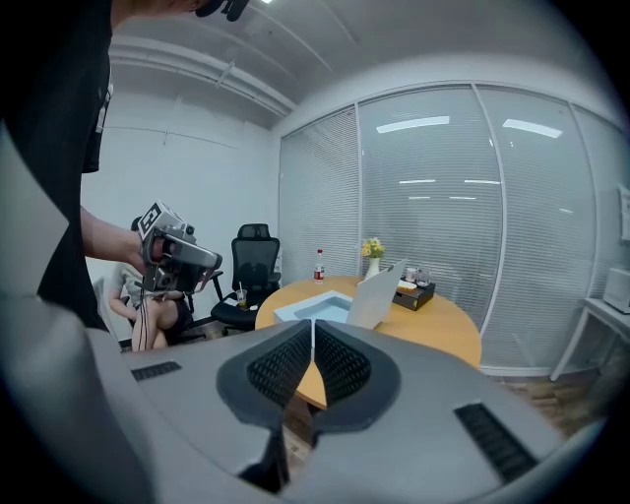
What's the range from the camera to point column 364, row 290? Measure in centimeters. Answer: I'd estimate 26.7 centimeters.
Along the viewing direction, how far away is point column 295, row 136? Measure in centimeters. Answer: It's about 159.6 centimeters away.
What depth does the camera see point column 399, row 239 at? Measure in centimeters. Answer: 105.0 centimeters, roughly.
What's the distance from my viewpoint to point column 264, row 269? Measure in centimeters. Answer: Around 143.7 centimeters.
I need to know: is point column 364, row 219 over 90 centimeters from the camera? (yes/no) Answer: Yes.
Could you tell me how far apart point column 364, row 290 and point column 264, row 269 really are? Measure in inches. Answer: Close to 52.2 inches.
